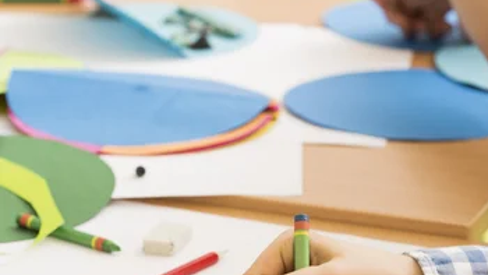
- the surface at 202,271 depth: 4.0 ft
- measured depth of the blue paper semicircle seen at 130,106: 4.9 ft
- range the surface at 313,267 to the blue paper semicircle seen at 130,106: 1.3 ft
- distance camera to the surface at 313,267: 3.7 ft
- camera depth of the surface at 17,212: 4.2 ft
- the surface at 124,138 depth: 4.6 ft
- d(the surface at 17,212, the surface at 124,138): 0.5 ft
